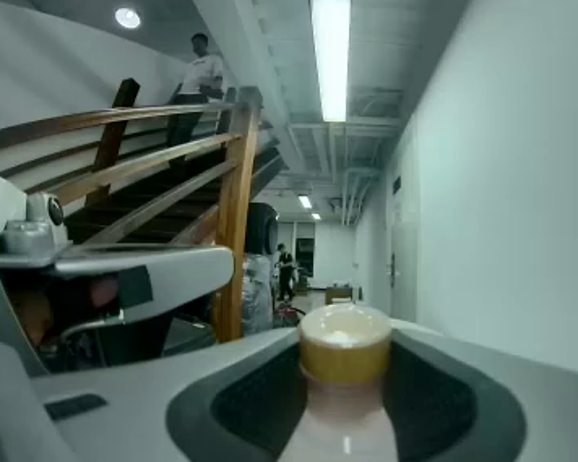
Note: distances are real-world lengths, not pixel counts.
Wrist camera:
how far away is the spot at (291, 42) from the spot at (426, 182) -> 110cm.
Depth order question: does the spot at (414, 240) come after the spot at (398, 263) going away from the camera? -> No.
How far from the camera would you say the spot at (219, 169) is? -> 116cm.
